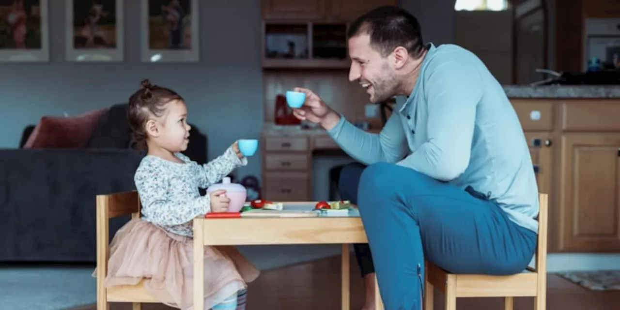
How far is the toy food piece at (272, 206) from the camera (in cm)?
192.7
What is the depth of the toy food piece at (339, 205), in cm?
191.5
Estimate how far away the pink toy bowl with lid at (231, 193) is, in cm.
181.6
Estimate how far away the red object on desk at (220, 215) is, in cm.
167.3
